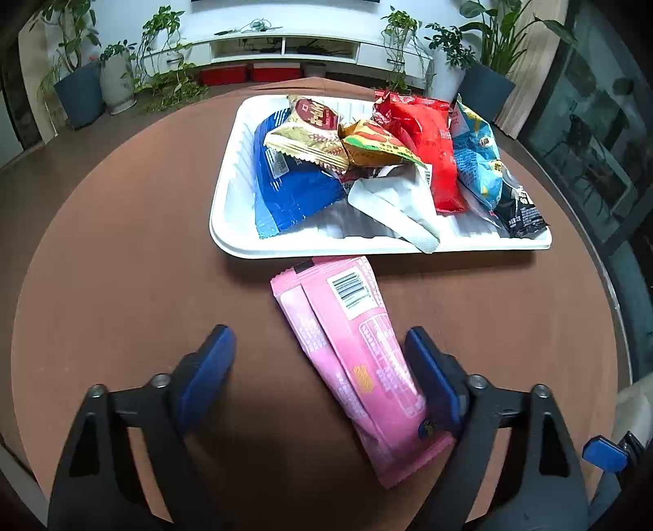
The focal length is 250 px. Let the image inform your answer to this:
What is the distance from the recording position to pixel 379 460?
9.4cm

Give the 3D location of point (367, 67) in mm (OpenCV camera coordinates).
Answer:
(366, -1445, 1447)

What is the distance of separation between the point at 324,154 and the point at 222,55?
1.922 meters

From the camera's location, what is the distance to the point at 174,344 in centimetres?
13.4

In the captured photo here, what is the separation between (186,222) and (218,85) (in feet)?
6.305

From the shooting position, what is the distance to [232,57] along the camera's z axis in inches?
49.59

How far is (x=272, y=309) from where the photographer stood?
0.508ft

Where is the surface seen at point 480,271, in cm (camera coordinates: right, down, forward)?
(13.5, 0.7, 18.1)

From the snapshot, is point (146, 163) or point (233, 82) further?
point (233, 82)

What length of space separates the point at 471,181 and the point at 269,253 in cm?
16.4

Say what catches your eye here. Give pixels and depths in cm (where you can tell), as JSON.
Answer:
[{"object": "tray", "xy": [228, 204]}, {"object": "light-blue bag", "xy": [478, 158], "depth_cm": 16.8}, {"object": "red bag", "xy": [432, 138], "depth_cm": 18.0}, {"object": "blue bag", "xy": [289, 191], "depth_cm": 16.1}, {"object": "pink packet", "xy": [351, 347]}]

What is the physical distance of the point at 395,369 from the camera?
11.0cm

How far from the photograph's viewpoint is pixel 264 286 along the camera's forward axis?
16.2cm

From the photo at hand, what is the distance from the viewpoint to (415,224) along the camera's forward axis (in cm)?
13.4

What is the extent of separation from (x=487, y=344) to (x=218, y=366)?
17.1 cm

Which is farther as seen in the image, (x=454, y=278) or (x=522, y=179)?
(x=522, y=179)

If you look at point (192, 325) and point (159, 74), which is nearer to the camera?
point (192, 325)

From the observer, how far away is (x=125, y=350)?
12.5 cm
